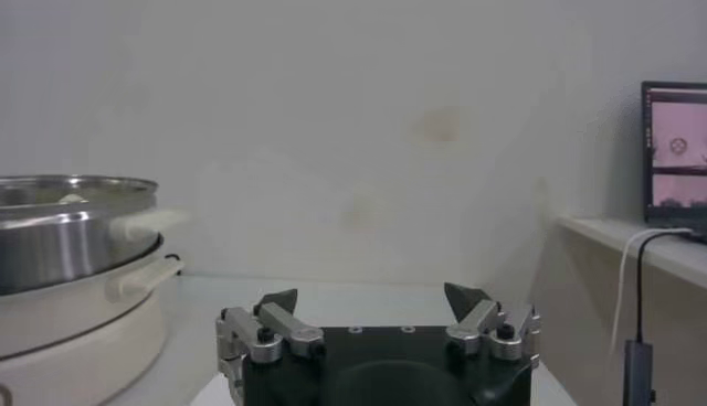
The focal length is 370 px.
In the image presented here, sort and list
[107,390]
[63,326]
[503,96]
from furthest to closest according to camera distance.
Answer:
[503,96] → [107,390] → [63,326]

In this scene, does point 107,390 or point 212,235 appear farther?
point 212,235

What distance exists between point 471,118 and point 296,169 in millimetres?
348

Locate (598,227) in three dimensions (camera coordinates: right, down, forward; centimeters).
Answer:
(41.1, 3.1, 61.4)

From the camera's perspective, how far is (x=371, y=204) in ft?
2.35

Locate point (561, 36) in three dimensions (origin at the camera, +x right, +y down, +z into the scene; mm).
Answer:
(380, -320, 667)

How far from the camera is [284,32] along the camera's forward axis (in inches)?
26.34

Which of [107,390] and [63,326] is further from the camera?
[107,390]

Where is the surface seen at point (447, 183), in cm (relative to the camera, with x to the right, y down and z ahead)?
(17.9, -5.1, 71.1)

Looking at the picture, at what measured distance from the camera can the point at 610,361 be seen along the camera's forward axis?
2.473 feet

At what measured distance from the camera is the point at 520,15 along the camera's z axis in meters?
0.66

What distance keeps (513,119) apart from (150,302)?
66.9 cm

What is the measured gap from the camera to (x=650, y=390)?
434mm

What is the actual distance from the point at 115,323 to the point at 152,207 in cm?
13.4

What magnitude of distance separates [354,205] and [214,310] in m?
0.31

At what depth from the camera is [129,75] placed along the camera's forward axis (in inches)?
27.11

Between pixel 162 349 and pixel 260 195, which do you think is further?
pixel 260 195

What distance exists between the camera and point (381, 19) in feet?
2.17

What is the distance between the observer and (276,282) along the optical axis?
71.7 centimetres

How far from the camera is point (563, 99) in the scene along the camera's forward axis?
68.5cm

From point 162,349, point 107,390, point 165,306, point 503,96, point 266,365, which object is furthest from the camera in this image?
point 503,96

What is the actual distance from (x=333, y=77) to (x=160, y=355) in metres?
0.53

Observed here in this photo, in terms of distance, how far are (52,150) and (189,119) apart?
28.7 centimetres
